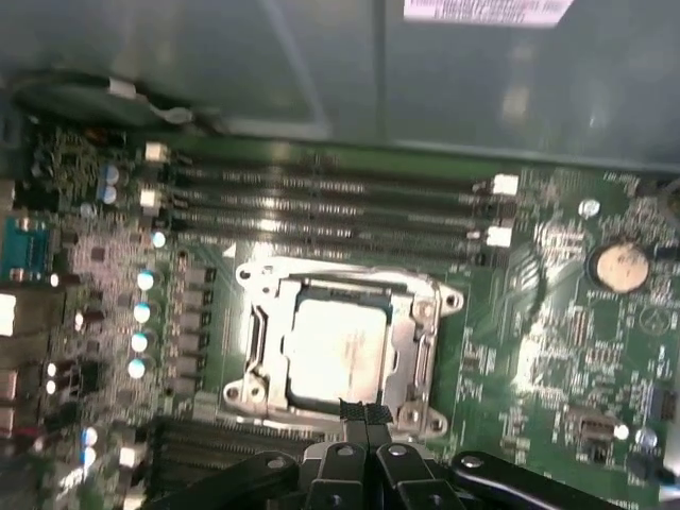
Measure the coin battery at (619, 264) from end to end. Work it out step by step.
Real span ≈ 2.1 cm
Opposite edges: (608, 288), (630, 242)
Span in pixels = sqrt((630 - 608)^2 + (288 - 242)^2) = 51 px
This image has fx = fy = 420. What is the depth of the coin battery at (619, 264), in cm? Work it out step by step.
Depth = focal length * real span / span in pixels = 420 * 2.1 / 51 = 17.3 cm
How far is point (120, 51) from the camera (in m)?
0.124
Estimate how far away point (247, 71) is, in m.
0.128
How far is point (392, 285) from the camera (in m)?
0.186
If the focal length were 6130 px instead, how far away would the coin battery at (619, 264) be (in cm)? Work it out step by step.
Depth = focal length * real span / span in pixels = 6130 * 2.1 / 51 = 252.4 cm
